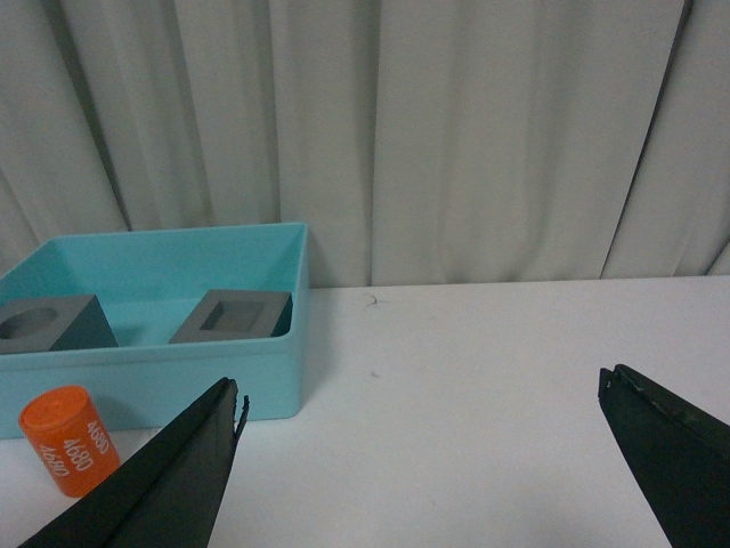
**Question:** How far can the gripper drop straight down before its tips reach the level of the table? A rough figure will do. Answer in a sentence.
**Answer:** I'd estimate 27 centimeters.

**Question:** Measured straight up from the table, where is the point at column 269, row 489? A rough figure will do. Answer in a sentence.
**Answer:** Its height is 0 centimeters.

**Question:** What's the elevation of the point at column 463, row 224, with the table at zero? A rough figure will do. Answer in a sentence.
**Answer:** Its height is 9 centimeters.

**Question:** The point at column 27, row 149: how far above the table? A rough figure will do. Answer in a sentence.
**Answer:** Its height is 20 centimeters.

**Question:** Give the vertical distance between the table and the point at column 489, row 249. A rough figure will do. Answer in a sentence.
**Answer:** Its height is 5 centimeters.

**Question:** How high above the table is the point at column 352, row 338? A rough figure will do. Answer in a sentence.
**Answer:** Its height is 0 centimeters.

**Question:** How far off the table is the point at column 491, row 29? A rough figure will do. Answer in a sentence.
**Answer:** It's 31 centimeters up.

